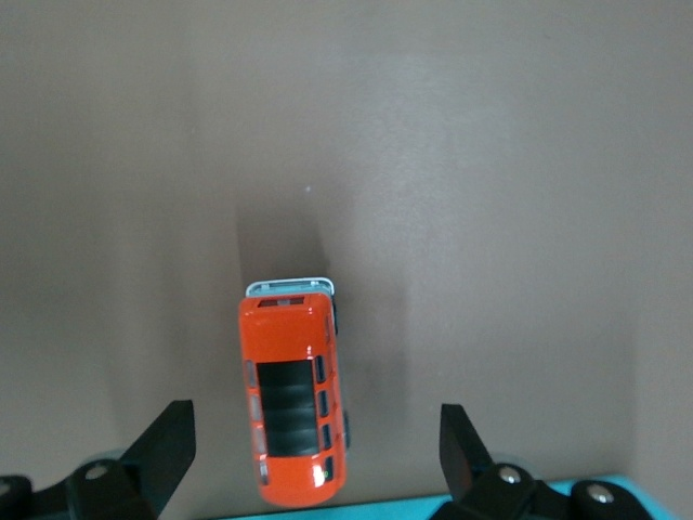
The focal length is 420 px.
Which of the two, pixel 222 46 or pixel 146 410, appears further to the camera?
pixel 146 410

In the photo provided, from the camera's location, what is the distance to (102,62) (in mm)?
235

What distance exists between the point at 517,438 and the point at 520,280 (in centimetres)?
10.5

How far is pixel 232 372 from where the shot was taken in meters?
0.261

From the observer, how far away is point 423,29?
0.237m

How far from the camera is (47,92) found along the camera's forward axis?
0.778 feet

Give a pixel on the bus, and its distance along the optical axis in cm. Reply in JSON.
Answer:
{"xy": [295, 398], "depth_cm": 19.7}

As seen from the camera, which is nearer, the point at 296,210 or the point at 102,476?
the point at 102,476

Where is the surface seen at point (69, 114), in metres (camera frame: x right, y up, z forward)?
(-0.161, 0.085, 0.239)

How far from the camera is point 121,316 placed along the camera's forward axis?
255 millimetres

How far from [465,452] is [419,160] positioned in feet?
0.565

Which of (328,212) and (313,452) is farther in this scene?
(328,212)

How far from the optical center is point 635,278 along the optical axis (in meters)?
0.259

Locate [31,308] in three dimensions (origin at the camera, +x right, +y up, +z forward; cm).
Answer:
(-19.4, -2.8, 25.3)

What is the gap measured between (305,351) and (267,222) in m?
0.089

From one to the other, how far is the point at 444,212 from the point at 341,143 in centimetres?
7.3

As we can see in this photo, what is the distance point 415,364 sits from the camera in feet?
0.862

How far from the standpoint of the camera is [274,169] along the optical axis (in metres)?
0.245
